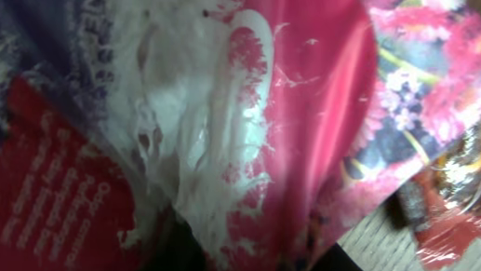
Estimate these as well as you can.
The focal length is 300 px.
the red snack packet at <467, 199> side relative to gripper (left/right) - Right.
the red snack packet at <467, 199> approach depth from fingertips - 0.6 centimetres.
